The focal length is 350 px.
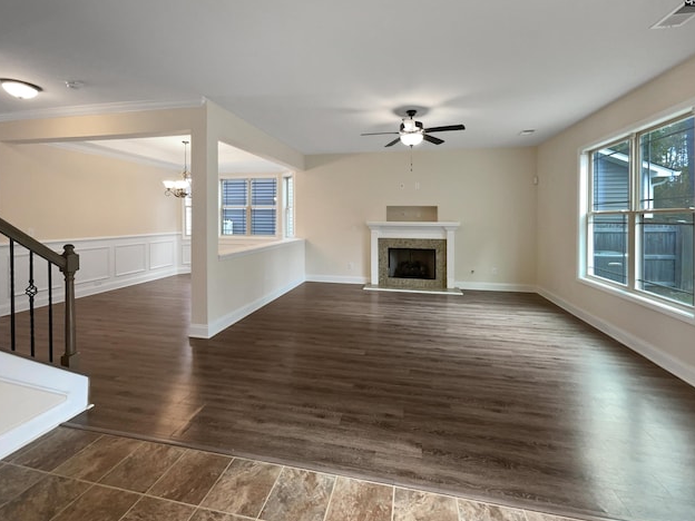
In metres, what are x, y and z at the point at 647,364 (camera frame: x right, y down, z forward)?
(2.79, 0.97, 3.21)

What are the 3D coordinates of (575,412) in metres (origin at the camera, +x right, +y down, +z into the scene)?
(1.58, 1.05, 2.40)

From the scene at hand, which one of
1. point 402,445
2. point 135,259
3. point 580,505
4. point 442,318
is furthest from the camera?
point 135,259

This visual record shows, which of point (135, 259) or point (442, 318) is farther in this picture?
point (135, 259)

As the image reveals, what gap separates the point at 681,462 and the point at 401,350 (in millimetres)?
2139

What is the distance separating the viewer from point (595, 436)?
212cm

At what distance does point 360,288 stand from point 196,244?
3.53m

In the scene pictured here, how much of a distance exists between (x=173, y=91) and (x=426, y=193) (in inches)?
188

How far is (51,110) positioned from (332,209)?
4.58 metres

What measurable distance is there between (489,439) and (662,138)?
135 inches

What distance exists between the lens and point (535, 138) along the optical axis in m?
5.83

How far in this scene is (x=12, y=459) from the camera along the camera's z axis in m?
1.91

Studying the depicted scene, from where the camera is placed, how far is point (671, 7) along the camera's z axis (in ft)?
7.44

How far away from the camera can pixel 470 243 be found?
6.88m

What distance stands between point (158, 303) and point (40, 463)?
393cm

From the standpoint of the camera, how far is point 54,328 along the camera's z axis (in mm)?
4151

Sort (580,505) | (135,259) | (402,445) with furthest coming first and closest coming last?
(135,259) > (402,445) > (580,505)

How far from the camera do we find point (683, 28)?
2498 mm

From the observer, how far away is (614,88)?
142 inches

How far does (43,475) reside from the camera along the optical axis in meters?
1.79

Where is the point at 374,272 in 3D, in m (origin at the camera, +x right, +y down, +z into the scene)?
(0.57, 0.24, 7.16)

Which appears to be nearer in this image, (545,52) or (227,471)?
(227,471)

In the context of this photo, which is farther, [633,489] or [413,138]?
[413,138]
